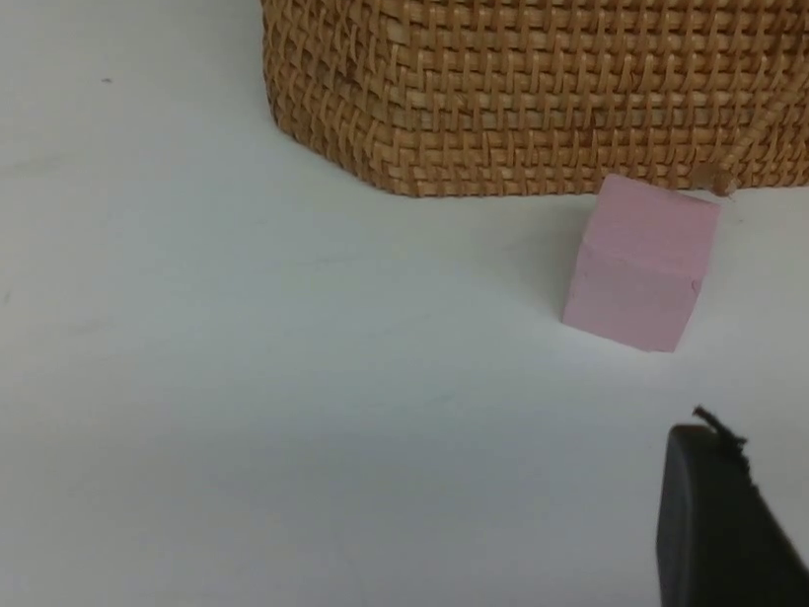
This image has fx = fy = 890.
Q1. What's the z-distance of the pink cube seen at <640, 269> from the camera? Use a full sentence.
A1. The distance from the camera to the pink cube seen at <640, 269> is 24.5 cm.

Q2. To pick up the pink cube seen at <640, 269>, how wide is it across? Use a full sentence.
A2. The span of the pink cube seen at <640, 269> from edge to edge is 3.4 cm.

